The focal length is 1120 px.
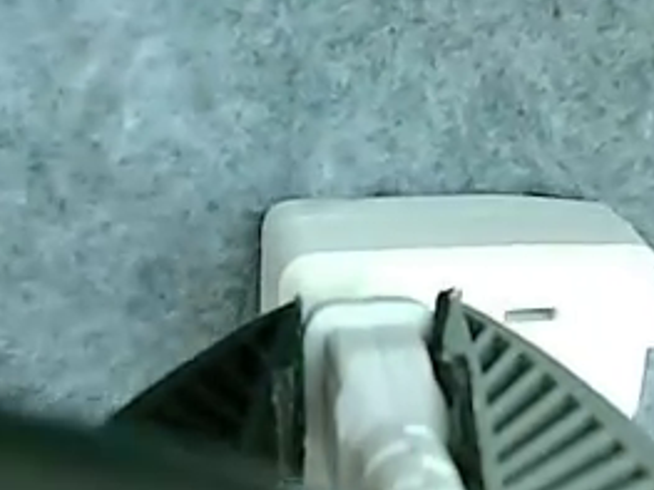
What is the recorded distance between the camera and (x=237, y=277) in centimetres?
17.0

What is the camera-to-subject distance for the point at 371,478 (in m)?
0.11

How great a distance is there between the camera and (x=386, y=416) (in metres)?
0.11

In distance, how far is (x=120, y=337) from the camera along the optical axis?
171mm

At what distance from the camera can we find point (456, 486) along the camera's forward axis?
0.10m

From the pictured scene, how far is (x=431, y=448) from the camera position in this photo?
0.11 meters
